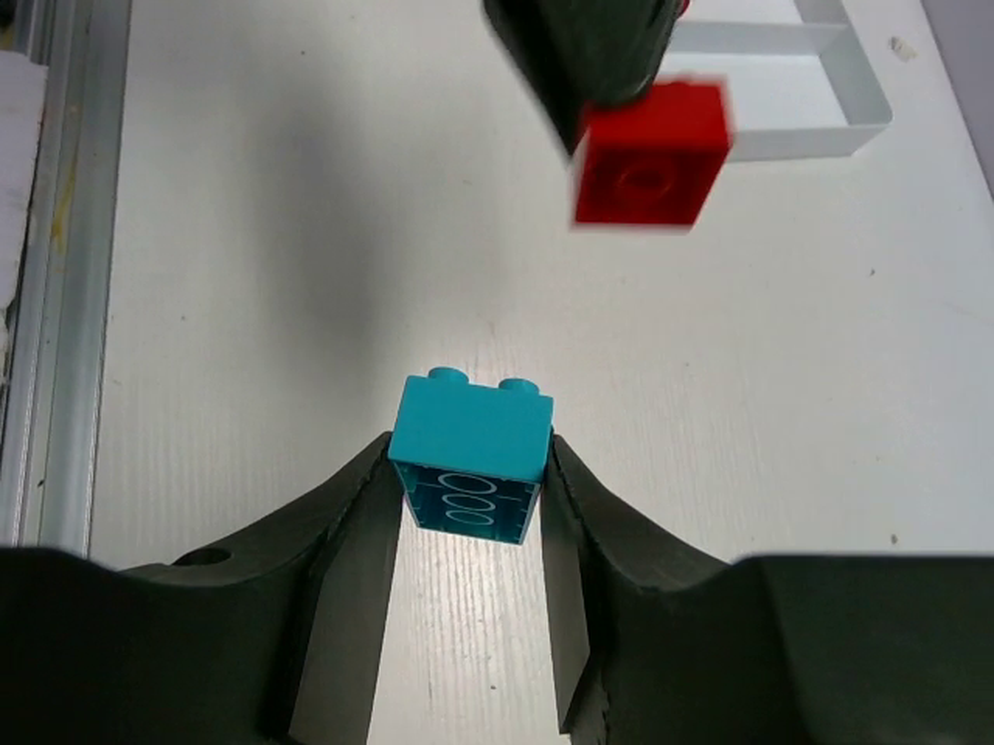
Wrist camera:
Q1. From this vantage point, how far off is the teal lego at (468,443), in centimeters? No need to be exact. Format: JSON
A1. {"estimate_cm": 12}

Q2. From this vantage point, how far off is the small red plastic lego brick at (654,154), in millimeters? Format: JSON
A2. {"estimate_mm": 133}

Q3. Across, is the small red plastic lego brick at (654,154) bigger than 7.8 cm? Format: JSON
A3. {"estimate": false}

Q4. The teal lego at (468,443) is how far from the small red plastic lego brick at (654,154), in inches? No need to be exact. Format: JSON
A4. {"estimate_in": 3}

